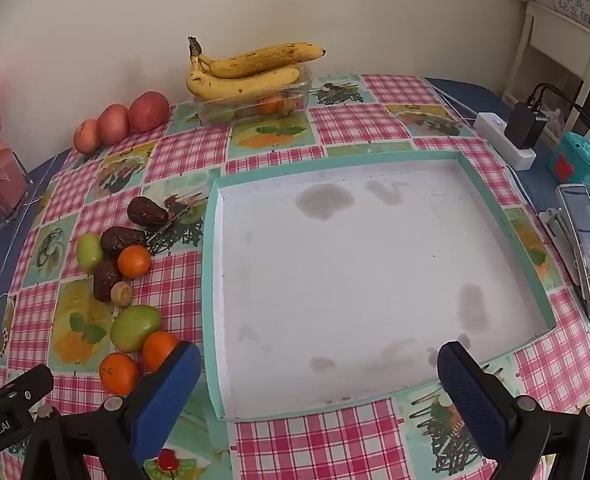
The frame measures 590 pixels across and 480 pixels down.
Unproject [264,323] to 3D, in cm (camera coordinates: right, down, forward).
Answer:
(-2.5, 6.7, 21.9)

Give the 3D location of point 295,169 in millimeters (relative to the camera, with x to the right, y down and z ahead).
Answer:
(0, -74, 289)

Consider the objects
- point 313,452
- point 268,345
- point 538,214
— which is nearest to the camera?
point 313,452

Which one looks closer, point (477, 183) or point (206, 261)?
point (206, 261)

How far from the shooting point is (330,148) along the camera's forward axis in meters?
0.330

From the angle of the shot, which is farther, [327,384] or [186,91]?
[186,91]

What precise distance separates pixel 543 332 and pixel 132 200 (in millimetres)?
450

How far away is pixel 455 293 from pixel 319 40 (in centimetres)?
48.0

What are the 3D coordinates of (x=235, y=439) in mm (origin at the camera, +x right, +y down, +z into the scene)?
(-48, 145, 167)

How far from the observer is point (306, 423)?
0.171 metres

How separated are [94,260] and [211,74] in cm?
30.9

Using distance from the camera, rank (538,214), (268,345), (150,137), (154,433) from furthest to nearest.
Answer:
(150,137)
(538,214)
(268,345)
(154,433)

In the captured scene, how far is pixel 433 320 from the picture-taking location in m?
0.204

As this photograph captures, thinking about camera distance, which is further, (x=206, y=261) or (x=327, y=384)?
(x=206, y=261)

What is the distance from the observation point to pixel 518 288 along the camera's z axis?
20.7 centimetres

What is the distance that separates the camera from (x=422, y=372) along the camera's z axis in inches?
7.15

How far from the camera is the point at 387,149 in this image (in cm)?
32.4

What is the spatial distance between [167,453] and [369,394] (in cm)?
17.0

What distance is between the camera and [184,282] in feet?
0.822

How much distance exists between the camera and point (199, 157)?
350mm

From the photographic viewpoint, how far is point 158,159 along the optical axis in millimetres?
364

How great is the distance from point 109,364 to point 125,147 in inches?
15.20

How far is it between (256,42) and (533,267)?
53.4 cm
